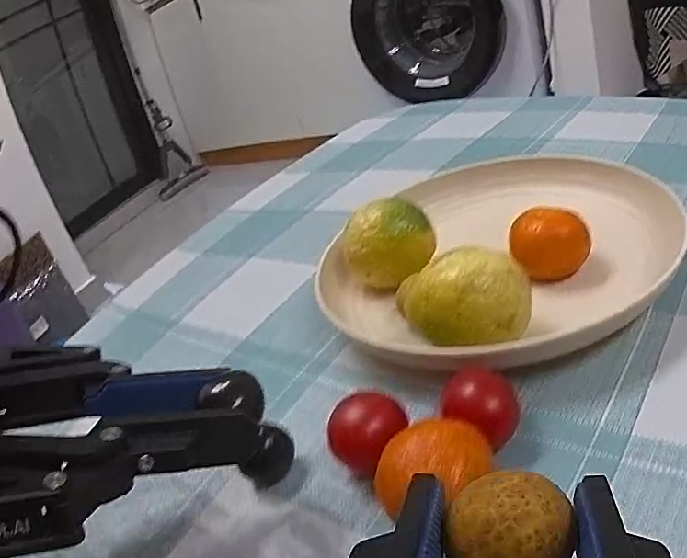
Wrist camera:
Q1. What's the spatial distance between the surface at (x=262, y=480) and the brown kiwi at (x=509, y=542), in inches? Return JSON.
A1. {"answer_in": 5.8}

Q2. What's the spatial distance between the surface at (x=601, y=81) and the surface at (x=312, y=391), in inches? Return JSON.
A2. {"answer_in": 53.3}

Q3. What's the spatial distance between the surface at (x=230, y=96) and the surface at (x=304, y=195), in inches? Return JSON.
A3. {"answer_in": 77.3}

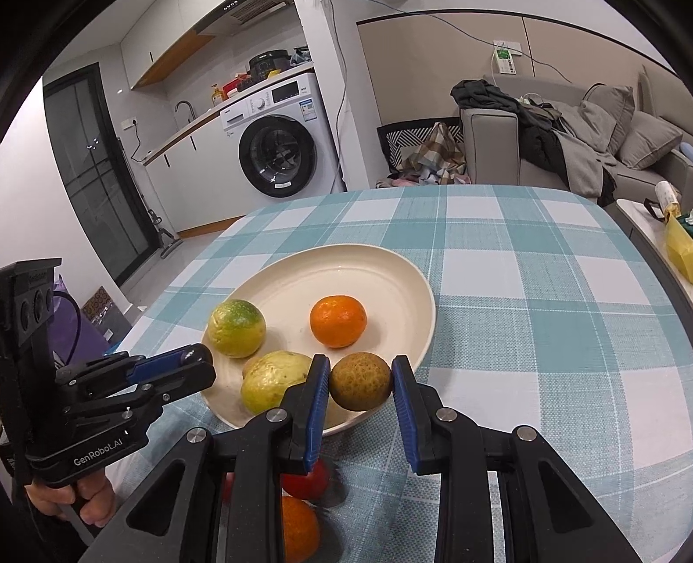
Q4. What's the spatial distance between the brown-green round fruit at (x=360, y=384) and the surface at (x=446, y=360), in inches? Return JSON.
A4. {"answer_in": 3.6}

Q5. What's the spatial distance between the surface at (x=267, y=420) and the surface at (x=420, y=483), in inches? Return JSON.
A5. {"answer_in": 3.9}

Q6. What's the spatial distance between the surface at (x=442, y=360) and the surface at (x=487, y=392), in inches? Return JSON.
A6. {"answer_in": 1.6}

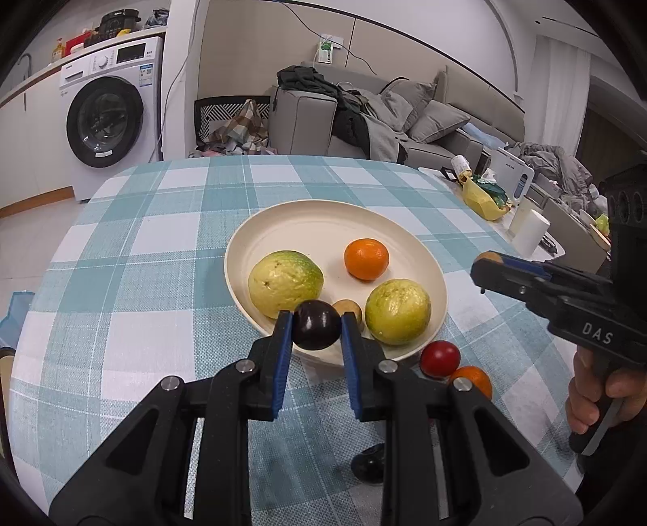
Q7. What's the spatial distance between the checked tablecloth at (x=161, y=262) and the cream plate at (x=283, y=210), in inches? Return JSON.
A7. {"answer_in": 5.4}

Q8. What's the spatial distance between the dark fruit at (x=367, y=461) and the cluttered side table at (x=525, y=210), in inches? Return JSON.
A8. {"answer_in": 30.8}

Q9. What's the spatial distance between the red fruit at (x=440, y=357) and the mandarin at (x=366, y=259), in inches? Return JSON.
A9. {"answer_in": 4.0}

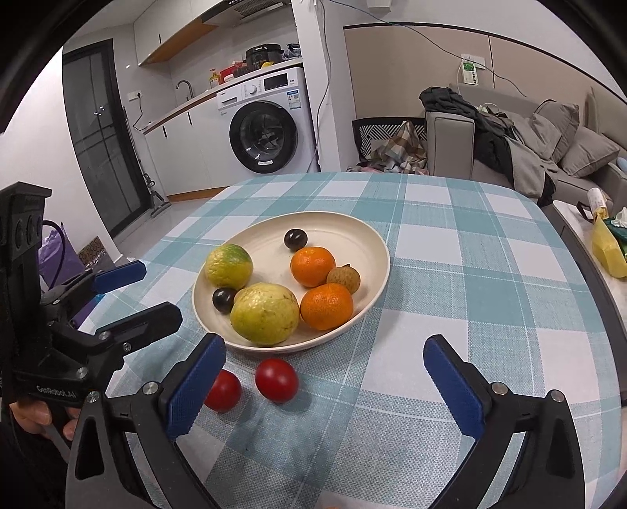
Q10. What's the spatial distance between the surface at (x=328, y=259) and the cream plate at (x=364, y=239), in inches? Return JSON.
A10. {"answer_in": 2.4}

Q11. What's the spatial distance between the surface at (x=397, y=376) and the surface at (x=364, y=357), in inches? Return JSON.
A11. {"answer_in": 1.2}

Q12. What's the spatial distance between the surface at (x=391, y=329) and the surface at (x=369, y=274), in inches? Return JSON.
A12. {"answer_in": 2.4}

